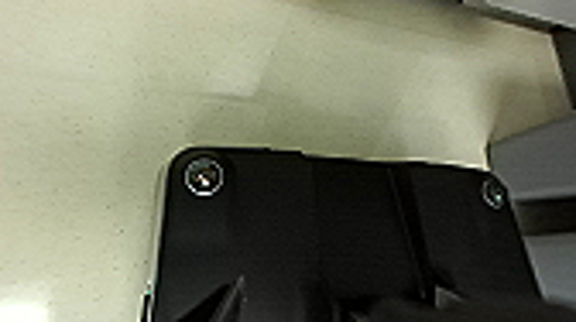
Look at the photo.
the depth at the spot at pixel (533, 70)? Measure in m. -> ~1.243 m
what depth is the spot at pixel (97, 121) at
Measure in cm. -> ~71.9 cm
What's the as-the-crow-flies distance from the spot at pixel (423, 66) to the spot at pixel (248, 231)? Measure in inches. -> ~35.9 in
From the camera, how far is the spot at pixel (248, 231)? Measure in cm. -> ~45.7 cm
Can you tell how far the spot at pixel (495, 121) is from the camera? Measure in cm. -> ~110.4 cm
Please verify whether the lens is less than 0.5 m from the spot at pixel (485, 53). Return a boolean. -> False
